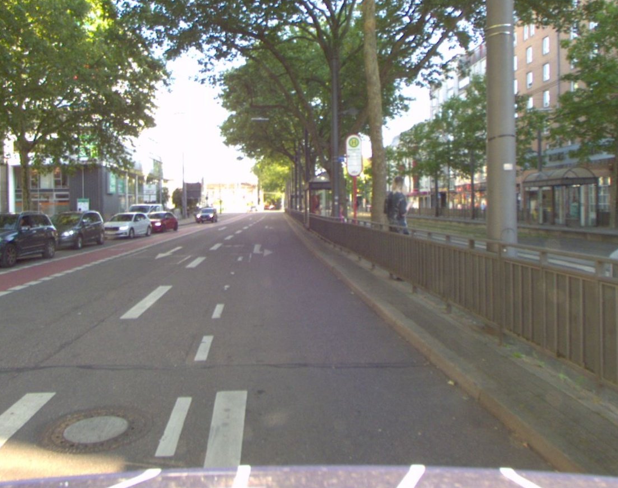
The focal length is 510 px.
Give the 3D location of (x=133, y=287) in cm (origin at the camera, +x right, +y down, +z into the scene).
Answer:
(-388, 94, 1070)

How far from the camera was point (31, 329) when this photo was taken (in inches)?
275

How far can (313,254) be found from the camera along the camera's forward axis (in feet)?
53.9

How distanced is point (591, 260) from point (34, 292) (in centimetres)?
1522

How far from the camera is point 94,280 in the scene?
39.2ft

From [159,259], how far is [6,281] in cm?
538

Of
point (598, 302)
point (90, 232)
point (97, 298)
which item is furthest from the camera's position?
point (90, 232)

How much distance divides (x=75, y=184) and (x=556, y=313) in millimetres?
59778

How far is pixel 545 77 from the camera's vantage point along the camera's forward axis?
56.3 metres

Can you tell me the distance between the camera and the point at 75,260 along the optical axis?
16502 millimetres

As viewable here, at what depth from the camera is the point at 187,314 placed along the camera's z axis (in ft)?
26.1

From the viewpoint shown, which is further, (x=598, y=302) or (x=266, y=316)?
(x=266, y=316)

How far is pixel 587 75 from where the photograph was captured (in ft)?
82.5

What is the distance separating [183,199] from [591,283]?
69995 mm

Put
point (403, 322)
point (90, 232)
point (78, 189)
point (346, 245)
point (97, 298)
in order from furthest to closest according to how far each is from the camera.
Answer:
point (78, 189)
point (90, 232)
point (346, 245)
point (97, 298)
point (403, 322)

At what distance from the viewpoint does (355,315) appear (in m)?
7.82

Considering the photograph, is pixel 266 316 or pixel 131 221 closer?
pixel 266 316

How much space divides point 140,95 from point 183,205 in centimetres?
3546

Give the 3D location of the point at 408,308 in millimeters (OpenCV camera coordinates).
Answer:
(1337, 913, 7727)

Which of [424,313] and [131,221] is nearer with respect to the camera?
[424,313]

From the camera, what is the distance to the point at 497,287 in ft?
17.0

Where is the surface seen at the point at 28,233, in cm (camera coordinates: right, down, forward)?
(-860, -30, 1454)

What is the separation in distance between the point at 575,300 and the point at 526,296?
2.29 feet
